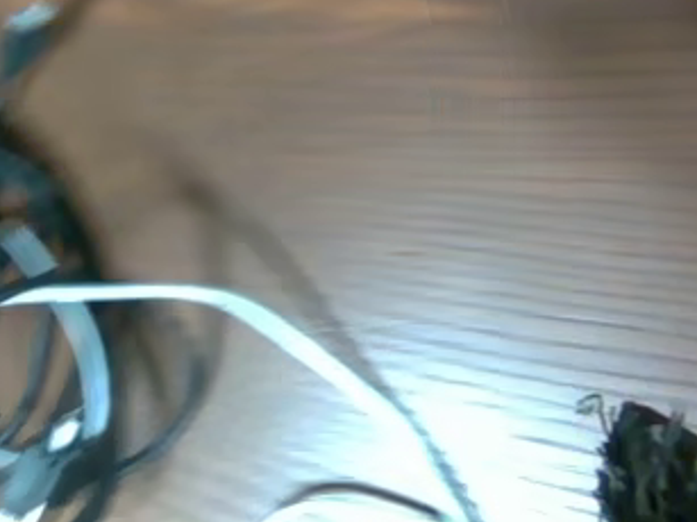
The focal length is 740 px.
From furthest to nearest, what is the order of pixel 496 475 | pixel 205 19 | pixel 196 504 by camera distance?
1. pixel 196 504
2. pixel 205 19
3. pixel 496 475

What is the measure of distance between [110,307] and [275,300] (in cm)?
6.7

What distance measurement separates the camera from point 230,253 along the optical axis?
0.23m

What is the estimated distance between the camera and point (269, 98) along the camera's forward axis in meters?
0.22

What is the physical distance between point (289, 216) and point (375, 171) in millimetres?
31

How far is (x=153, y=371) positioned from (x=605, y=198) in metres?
0.15

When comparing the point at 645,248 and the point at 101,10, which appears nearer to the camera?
the point at 645,248

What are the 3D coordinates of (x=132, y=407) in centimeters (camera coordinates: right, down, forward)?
(-7.5, 5.1, 25.4)

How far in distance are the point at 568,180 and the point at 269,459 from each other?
12.3cm

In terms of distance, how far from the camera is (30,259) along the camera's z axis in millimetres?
262

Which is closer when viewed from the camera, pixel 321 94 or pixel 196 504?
pixel 321 94

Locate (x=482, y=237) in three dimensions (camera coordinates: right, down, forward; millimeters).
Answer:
(35, -7, 200)

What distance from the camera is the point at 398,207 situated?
0.684 feet

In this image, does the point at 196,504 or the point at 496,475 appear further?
the point at 196,504

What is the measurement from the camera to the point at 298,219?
0.22 metres

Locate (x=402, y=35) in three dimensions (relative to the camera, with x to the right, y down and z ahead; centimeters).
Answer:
(1.5, -6.3, 20.2)

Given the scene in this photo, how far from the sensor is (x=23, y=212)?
10.47 inches

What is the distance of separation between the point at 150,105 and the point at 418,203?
0.320 feet

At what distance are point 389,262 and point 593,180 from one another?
2.28 inches

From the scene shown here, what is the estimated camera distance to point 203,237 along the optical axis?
0.773 feet

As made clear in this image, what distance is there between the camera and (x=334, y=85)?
212mm

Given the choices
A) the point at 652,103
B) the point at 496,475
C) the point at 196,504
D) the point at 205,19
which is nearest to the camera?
the point at 652,103

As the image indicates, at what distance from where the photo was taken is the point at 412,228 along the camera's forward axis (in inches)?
8.18
